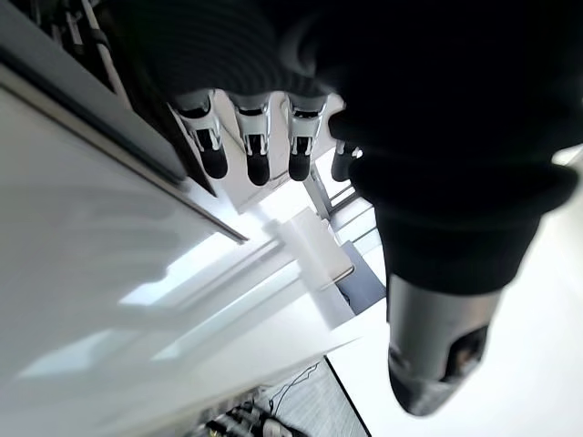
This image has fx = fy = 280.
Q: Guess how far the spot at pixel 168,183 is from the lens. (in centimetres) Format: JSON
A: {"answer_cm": 13.0}
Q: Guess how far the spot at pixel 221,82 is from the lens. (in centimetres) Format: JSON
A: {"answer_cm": 8.9}
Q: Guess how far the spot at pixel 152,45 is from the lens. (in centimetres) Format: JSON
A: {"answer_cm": 7.7}
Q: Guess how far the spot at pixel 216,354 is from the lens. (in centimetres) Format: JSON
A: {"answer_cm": 11.7}
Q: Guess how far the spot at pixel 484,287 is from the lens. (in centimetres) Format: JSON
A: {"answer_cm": 6.2}
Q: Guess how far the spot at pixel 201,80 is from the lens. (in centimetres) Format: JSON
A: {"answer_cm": 8.8}
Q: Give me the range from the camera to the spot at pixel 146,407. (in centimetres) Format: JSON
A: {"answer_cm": 7.7}
